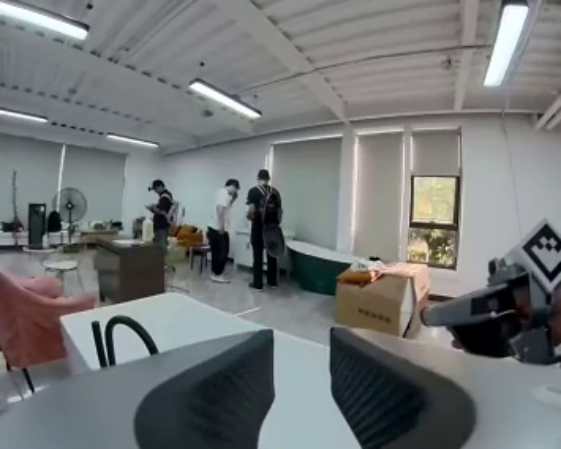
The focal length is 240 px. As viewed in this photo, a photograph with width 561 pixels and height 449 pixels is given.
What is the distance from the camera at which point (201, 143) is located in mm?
5659

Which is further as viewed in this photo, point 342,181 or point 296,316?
point 342,181

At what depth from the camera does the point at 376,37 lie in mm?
1892

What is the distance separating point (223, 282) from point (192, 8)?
11.835 ft

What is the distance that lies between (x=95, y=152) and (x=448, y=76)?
7226mm

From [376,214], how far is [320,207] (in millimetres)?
1054

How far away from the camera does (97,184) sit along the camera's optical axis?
16.933 feet

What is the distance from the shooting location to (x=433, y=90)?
267.2cm

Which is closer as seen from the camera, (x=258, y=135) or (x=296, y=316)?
(x=296, y=316)

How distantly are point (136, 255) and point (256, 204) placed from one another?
1.82m

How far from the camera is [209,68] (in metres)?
2.71

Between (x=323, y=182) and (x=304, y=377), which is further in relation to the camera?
(x=323, y=182)

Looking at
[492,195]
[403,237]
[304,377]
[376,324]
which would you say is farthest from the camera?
[403,237]

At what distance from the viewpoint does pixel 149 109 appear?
4015 millimetres

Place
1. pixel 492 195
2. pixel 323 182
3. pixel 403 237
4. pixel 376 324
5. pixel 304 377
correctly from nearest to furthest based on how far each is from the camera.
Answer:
pixel 304 377 → pixel 376 324 → pixel 492 195 → pixel 403 237 → pixel 323 182

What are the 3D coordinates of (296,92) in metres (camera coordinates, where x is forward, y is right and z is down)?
(3.297, 0.211, -1.997)

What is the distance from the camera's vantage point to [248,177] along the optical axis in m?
5.09

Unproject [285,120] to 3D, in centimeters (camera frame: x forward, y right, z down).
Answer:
(433.0, 6.8, -198.7)

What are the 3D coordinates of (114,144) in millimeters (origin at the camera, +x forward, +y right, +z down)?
(5115, -4097, -1905)

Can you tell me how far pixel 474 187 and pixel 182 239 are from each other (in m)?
6.02

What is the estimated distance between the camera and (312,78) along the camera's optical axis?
2.63 metres

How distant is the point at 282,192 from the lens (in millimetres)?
4769

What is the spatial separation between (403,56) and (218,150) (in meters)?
4.58
